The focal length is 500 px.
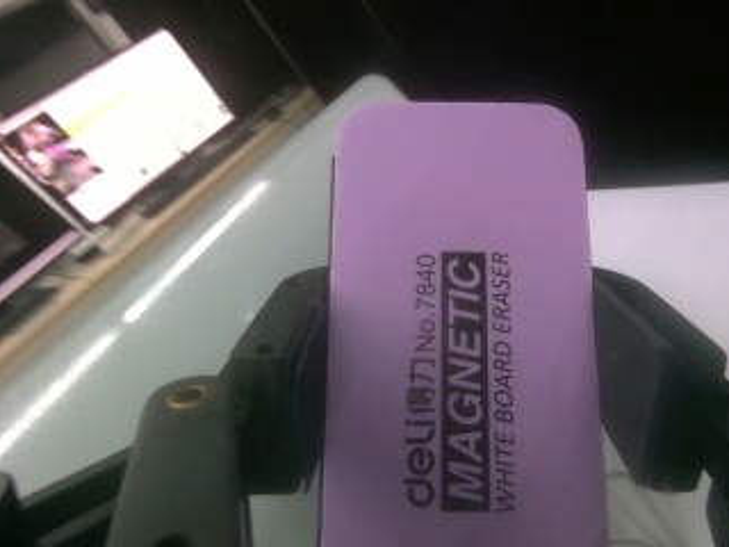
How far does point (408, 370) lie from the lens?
0.078m

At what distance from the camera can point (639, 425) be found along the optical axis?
0.070m

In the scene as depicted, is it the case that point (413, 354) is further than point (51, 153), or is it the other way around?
point (51, 153)

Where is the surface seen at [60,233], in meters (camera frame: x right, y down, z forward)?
(-0.829, -0.109, 1.427)

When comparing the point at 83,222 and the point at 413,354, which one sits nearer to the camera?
the point at 413,354

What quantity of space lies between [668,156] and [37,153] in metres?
1.452

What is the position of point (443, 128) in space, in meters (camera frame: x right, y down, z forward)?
(0.014, -0.025, 0.085)

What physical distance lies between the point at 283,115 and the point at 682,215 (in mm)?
1458

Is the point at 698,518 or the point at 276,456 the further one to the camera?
the point at 698,518

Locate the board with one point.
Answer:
(153, 343)

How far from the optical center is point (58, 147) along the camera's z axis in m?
1.367

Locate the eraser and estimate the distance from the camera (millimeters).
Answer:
[461, 343], 78 millimeters

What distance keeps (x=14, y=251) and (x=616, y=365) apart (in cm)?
162.9

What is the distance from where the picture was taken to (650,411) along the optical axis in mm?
66

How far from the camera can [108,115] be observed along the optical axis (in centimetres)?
141.3

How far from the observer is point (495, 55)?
2.170 feet

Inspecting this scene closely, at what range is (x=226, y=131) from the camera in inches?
62.23

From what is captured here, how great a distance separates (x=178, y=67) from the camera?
148.4 cm
